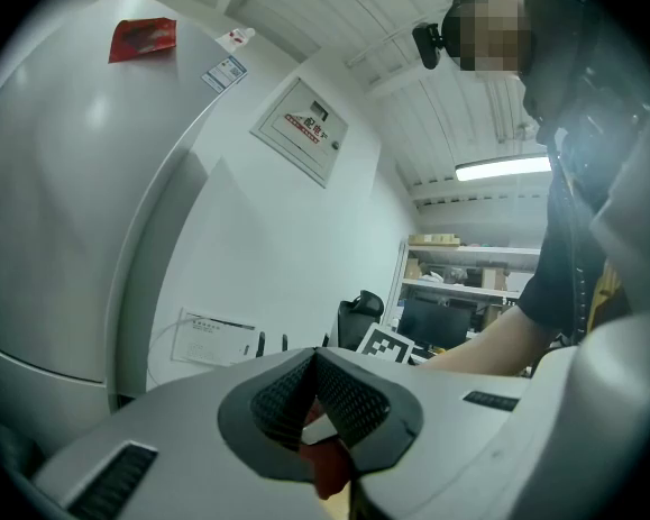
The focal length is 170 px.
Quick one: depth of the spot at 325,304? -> It's about 967 millimetres away.
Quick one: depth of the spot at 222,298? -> It's about 600 millimetres away.
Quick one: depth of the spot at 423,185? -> It's about 2223 millimetres away.
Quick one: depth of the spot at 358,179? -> It's about 1104 millimetres away.
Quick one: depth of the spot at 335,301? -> It's about 1021 millimetres away.
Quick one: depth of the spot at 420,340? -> It's about 1338 millimetres away.
